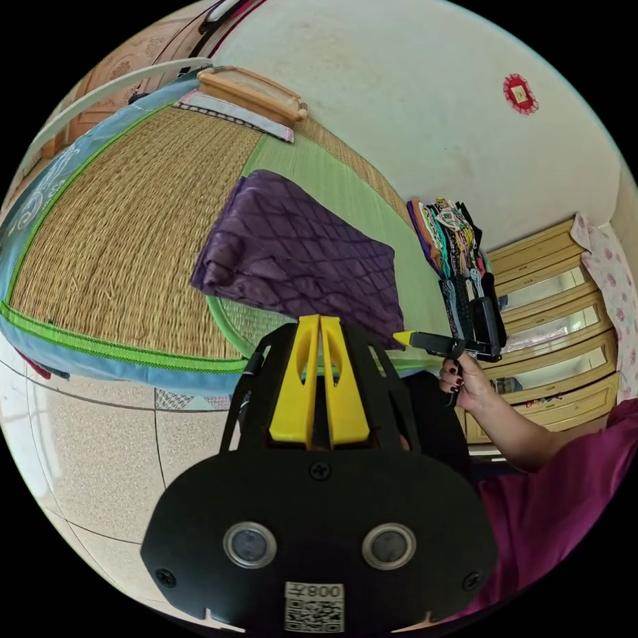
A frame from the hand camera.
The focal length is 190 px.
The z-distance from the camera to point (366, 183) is 89 centimeters.
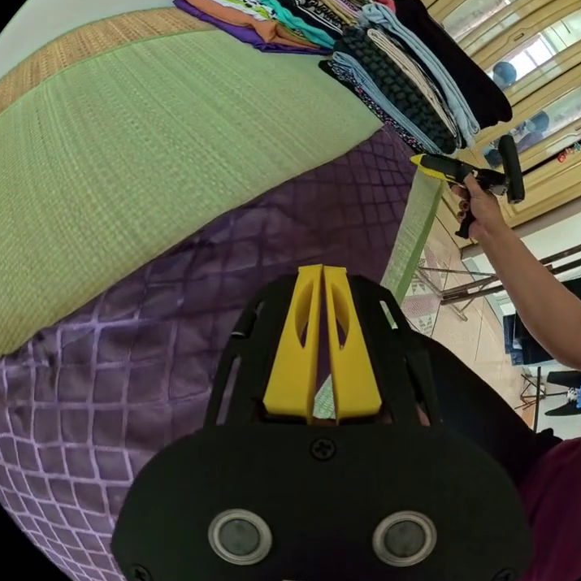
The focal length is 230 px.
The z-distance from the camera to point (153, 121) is 30 centimeters.
